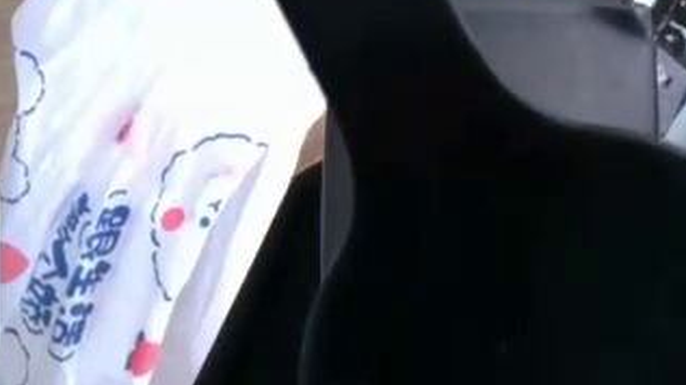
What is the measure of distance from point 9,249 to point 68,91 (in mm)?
100

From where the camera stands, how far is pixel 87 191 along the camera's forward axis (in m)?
0.373

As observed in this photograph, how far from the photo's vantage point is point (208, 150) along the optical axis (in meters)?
0.374

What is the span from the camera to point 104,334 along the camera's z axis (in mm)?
402

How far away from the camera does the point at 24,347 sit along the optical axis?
1.359ft

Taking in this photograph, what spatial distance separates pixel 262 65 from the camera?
1.235 feet

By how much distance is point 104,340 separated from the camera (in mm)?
403

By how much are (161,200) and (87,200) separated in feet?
0.122

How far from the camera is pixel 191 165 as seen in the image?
0.375m

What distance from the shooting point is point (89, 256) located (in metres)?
0.386

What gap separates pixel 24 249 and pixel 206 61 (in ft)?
0.460

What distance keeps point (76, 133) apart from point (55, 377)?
5.98 inches

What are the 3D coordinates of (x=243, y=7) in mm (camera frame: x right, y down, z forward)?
(-50, -95, 371)

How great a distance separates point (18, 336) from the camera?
16.29 inches

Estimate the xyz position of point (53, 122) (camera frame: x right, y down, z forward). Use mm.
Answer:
(-136, -33, 343)

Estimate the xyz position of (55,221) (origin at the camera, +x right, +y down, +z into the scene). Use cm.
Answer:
(-14.9, 1.6, 37.8)
